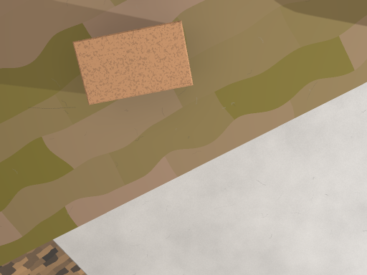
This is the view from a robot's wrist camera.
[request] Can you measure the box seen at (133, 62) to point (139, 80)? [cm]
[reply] 1.1 cm.
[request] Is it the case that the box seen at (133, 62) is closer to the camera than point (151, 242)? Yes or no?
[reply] Yes.
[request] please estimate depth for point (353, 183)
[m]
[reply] 0.272 m.
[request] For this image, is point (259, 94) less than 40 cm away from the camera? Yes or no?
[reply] Yes.
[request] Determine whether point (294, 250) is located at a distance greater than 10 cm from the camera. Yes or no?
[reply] Yes.
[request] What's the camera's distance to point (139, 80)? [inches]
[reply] 8.1 in.
